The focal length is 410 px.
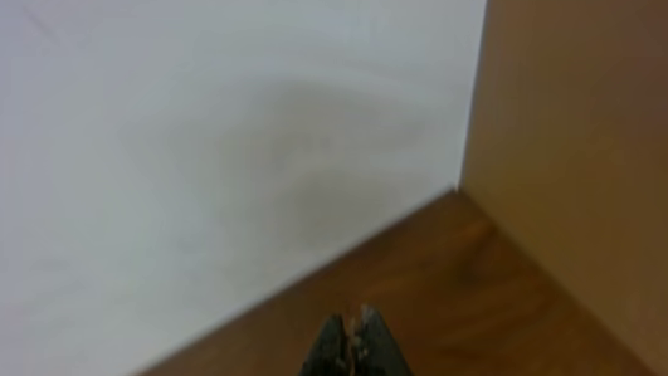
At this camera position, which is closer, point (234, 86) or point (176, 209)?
point (234, 86)

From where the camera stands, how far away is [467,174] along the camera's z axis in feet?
1.463

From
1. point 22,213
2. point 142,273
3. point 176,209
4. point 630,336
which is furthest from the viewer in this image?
point 630,336

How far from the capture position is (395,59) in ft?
0.984

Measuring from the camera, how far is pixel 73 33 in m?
0.185

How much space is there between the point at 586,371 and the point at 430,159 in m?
0.235

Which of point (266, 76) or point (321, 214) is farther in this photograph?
point (321, 214)

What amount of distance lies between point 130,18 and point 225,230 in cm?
17.2

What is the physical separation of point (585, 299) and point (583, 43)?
0.242 metres

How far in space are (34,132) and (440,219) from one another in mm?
372

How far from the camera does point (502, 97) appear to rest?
33.3cm

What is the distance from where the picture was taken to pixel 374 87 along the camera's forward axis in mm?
307

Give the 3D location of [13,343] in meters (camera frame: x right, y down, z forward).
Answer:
(-0.222, 0.108, 0.281)

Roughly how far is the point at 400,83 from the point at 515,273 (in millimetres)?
228

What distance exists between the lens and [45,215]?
23.3 centimetres

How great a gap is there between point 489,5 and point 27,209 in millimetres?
328

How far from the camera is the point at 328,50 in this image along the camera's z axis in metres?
0.264

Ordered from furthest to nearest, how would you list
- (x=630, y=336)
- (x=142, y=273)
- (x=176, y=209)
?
(x=630, y=336) → (x=142, y=273) → (x=176, y=209)

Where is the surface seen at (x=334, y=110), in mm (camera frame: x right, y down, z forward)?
(0, -57, 301)

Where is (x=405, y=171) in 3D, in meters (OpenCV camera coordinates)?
(0.072, -0.016, 0.406)

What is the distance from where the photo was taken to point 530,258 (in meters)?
0.411

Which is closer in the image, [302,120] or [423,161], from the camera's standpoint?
[302,120]

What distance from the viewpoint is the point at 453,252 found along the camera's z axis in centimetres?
42.7
